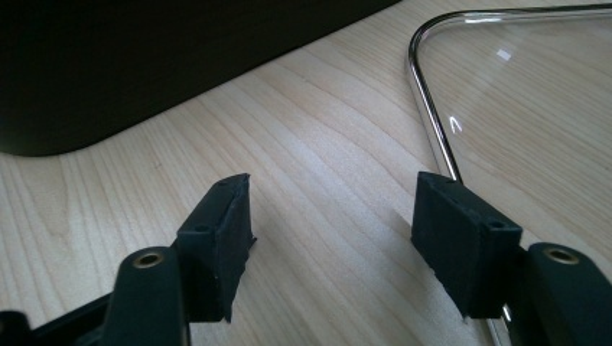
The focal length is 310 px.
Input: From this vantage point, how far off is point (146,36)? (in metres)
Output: about 0.107 metres
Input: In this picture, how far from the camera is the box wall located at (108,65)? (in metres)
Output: about 0.106 metres
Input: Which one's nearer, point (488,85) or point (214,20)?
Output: point (214,20)
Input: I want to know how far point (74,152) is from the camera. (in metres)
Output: about 0.125 metres
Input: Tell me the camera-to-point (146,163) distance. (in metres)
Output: about 0.122 metres
